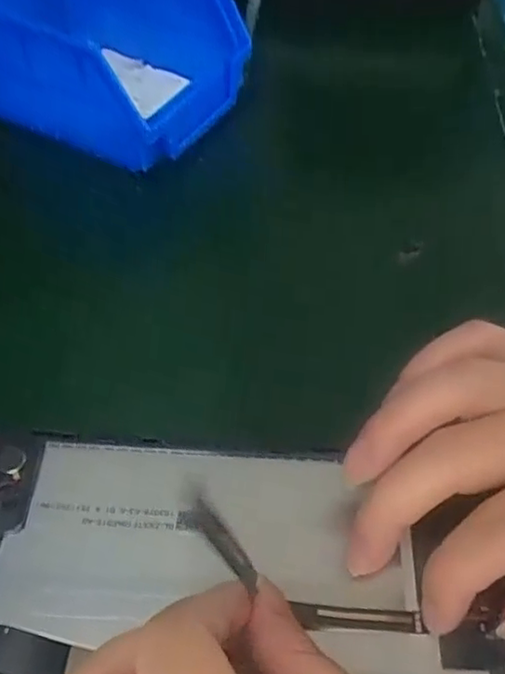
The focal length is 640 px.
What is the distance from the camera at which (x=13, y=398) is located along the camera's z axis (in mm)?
519

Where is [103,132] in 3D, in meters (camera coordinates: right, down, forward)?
(-0.079, -0.106, 0.350)

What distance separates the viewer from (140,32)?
41.4cm

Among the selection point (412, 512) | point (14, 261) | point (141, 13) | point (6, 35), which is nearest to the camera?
point (412, 512)

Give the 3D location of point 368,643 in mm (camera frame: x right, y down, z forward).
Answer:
(36, 96, 189)

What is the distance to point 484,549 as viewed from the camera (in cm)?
17.2

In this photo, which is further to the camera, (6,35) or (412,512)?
(6,35)

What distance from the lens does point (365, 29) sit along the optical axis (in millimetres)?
509

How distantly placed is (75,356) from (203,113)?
0.752ft

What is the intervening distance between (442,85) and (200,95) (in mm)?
245

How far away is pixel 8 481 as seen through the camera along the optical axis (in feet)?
0.710

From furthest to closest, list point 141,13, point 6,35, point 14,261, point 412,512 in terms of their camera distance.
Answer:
point 14,261 → point 141,13 → point 6,35 → point 412,512

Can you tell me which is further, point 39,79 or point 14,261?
point 14,261

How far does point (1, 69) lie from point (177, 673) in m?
0.333

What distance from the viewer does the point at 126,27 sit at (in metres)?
0.418

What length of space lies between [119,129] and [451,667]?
291 mm

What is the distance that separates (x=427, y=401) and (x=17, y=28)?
0.277 m

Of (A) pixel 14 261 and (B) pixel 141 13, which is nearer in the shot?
(B) pixel 141 13

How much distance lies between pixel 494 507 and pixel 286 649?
0.070 meters

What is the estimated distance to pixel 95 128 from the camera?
35.0 cm

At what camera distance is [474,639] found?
0.189m

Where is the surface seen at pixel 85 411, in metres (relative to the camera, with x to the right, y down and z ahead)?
(-0.141, 0.064, 0.532)

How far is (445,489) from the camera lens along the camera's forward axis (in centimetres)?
18.7
